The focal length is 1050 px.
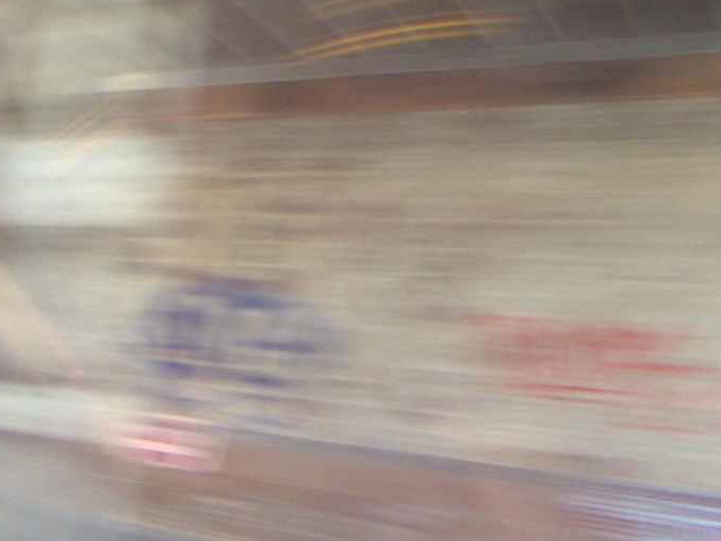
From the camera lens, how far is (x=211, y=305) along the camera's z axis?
32.9ft

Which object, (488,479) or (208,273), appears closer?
(488,479)

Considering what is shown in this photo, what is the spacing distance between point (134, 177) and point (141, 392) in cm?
210

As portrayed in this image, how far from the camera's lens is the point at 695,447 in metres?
8.05

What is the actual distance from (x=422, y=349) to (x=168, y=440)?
262 cm

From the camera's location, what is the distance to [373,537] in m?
8.81

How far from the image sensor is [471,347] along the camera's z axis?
29.2 ft

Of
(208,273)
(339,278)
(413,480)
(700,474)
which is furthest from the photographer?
(208,273)

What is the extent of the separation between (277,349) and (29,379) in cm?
655

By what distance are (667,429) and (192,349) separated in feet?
14.3

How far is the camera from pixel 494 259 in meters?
8.95

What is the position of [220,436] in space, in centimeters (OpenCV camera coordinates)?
(-129, 146, 961)

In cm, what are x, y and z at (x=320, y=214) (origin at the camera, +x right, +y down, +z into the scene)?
(-38, -48, 968)

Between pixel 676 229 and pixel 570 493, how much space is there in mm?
2075

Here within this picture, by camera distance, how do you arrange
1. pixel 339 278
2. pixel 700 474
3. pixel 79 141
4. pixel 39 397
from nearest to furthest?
pixel 39 397
pixel 79 141
pixel 700 474
pixel 339 278

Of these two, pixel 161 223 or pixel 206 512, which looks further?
pixel 161 223

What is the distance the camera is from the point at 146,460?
32.4 ft

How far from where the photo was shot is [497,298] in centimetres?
888

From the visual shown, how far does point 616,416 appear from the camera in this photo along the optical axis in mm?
8334

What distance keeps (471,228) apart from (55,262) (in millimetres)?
6120

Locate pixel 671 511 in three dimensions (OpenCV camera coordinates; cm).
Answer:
(228, 172, 791)

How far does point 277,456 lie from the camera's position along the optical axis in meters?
9.32
